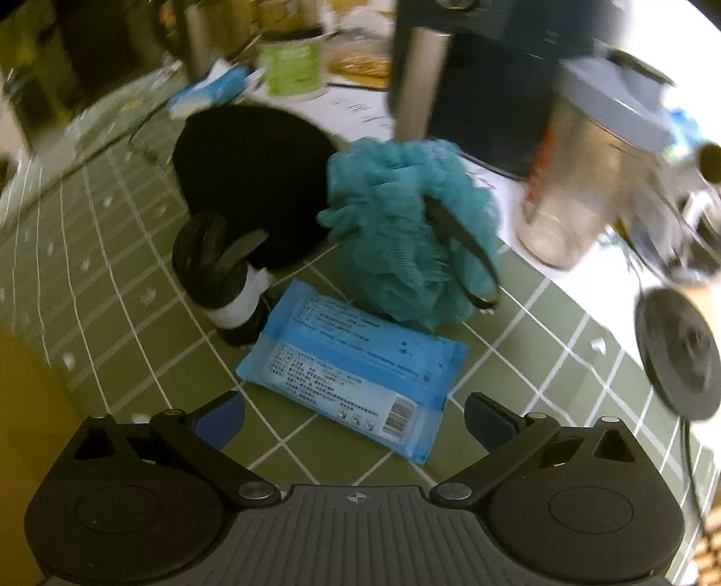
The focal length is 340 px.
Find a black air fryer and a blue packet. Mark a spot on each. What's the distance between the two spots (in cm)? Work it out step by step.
Black air fryer: at (491, 106), depth ≈ 25.4 cm
Blue packet: at (374, 375), depth ≈ 18.9 cm
Gap in the image plane ≈ 25.4 cm
Depth gap = 25.4 − 18.9 = 6.5 cm
Straight-line distance = √(gap in the image plane² + depth gap²) = √(25.4² + 6.5²) = 26.2 cm
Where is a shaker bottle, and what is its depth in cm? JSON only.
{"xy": [609, 125], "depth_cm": 12.5}
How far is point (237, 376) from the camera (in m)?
0.203
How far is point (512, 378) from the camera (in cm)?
20.3
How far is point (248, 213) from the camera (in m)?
0.188
